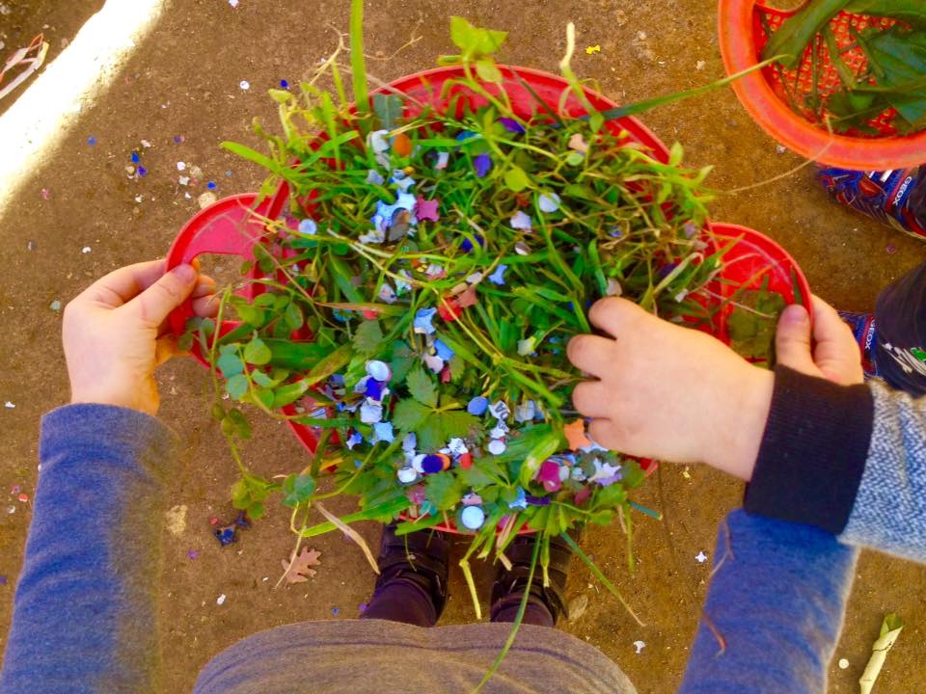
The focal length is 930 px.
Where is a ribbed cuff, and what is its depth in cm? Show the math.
Position in the image: (812, 452)
Opposite edges: (795, 521), (828, 381)
Size in pixels = sqrt((828 - 795)**2 + (521 - 381)**2) = 144 px
Real size ~ 6.9 cm
Distance = focal length * real size / size in pixels = 930 * 6.9 / 144 = 44.6 cm
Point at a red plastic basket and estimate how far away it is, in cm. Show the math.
Position in the image: (427, 86)
Opposite edges: (181, 230), (770, 240)
Size in pixels = sqrt((770 - 181)**2 + (240 - 230)**2) = 589 px
Real size ~ 32.6 cm
Distance = focal length * real size / size in pixels = 930 * 32.6 / 589 = 51.5 cm
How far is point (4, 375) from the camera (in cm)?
70.6
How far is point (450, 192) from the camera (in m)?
0.475
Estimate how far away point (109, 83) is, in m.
0.698
